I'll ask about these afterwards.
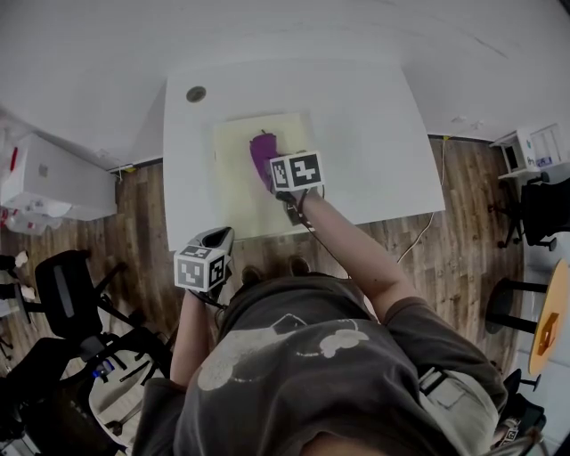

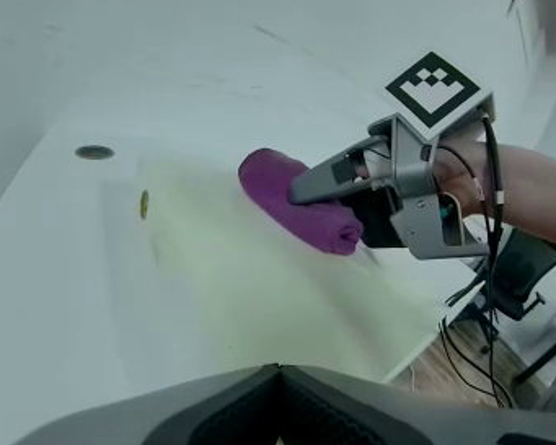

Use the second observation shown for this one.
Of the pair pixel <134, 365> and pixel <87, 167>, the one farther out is pixel <87, 167>.
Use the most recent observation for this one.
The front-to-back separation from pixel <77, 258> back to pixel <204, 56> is 29.0 centimetres.
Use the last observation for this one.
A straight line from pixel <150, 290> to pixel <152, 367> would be 7.4 centimetres long.
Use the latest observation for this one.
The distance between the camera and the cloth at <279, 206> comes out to 26.1 centimetres.
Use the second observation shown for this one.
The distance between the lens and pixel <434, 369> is 133.4 centimetres.
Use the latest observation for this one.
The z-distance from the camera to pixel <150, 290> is 20.3 centimetres.
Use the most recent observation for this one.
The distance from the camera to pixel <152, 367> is 14.7 centimetres.
